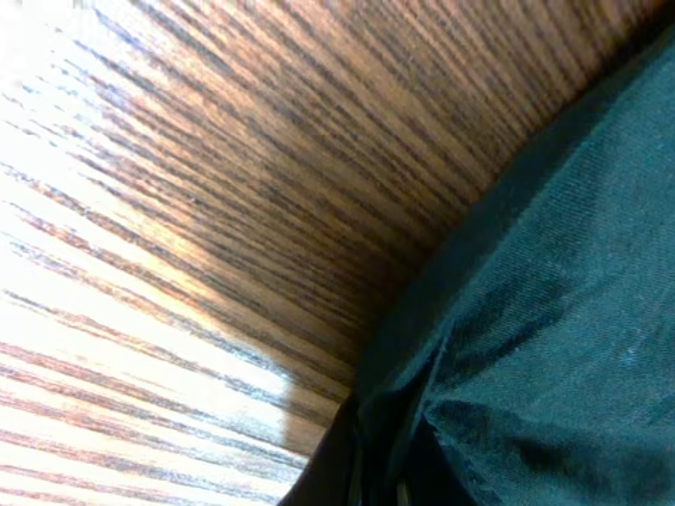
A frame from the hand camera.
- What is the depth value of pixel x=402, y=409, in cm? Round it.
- 8 cm.
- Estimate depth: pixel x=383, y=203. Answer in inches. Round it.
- 3 in.
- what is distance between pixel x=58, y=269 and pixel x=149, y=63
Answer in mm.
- 32 mm.
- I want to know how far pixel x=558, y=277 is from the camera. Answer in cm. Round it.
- 8 cm.
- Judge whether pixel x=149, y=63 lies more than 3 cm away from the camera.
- Yes.
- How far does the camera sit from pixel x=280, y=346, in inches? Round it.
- 3 in.
